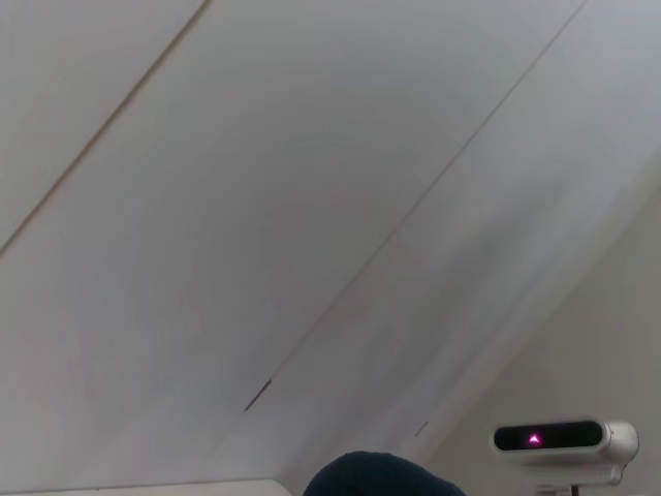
In this image, the depth of point column 349, row 19 is roughly 420 millimetres.
The estimated distance from point column 349, row 19 to point column 509, row 305 is 944 millimetres.
Between point column 486, row 311 and point column 224, row 462, the distance is 609 millimetres.
Comparing point column 476, row 285 and point column 224, row 462, the more distant object is point column 476, row 285.
Looking through the camera, point column 486, row 311 is about 1159 millimetres away.
